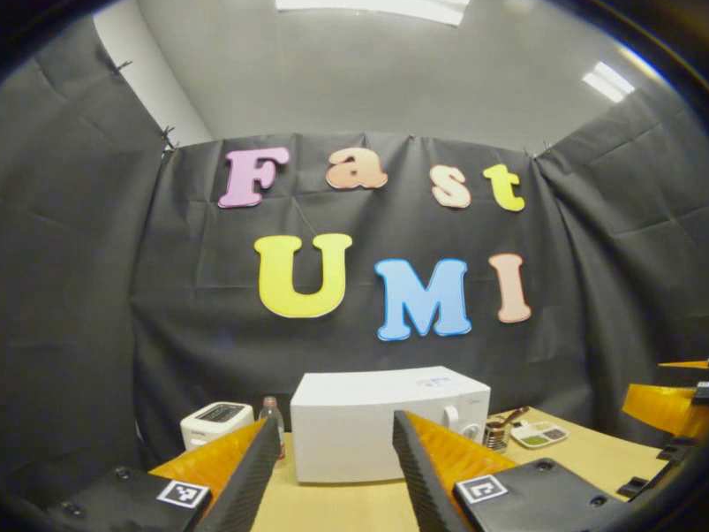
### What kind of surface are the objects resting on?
They are resting on a light tan tabletop.

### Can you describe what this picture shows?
A fisheye view past orange and black gripper fingers shows a white microwave and a few other items on a table, with colourful letters on a black cloth backdrop behind them.

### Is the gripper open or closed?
It is open.

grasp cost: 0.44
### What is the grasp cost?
0.44

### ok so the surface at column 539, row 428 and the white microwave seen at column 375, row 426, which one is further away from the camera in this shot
the surface at column 539, row 428

